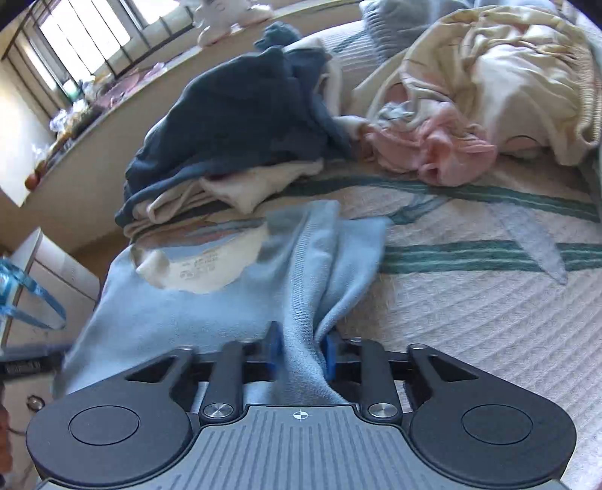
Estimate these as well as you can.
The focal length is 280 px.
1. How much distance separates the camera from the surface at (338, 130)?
23 centimetres
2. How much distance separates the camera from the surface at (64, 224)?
101 centimetres
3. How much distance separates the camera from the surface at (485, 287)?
15 centimetres
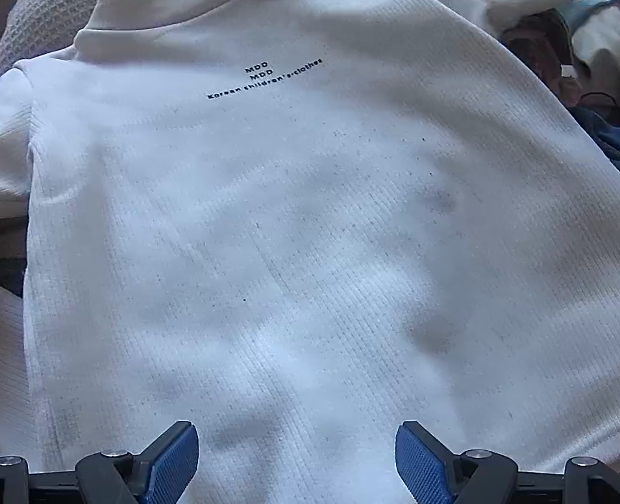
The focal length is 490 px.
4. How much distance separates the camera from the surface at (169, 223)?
22 centimetres
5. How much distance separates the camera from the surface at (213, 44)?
30 centimetres
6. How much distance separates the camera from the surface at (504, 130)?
23 centimetres
